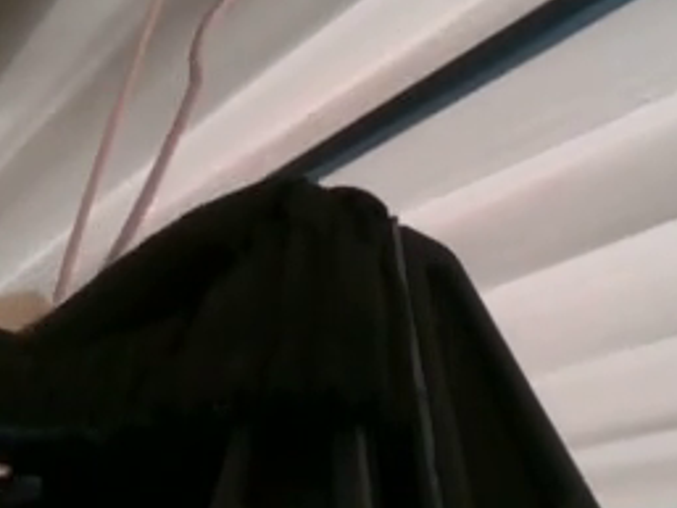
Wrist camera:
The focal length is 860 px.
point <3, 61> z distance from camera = 33.7 inches.
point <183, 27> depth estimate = 31.5 inches.
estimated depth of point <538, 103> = 28.8 inches.
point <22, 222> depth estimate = 43.3 inches.
